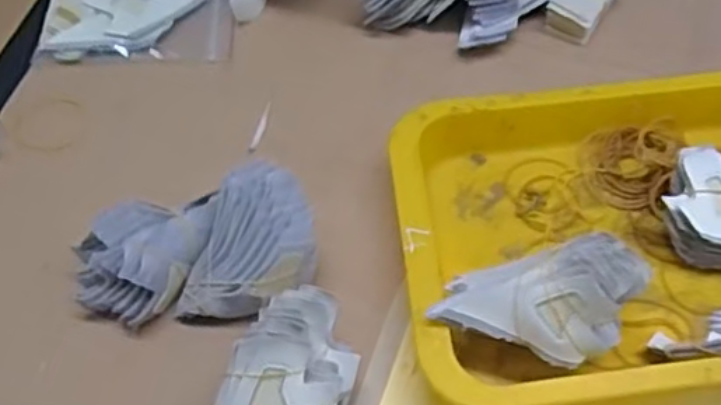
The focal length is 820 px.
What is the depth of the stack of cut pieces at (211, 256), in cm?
45.5
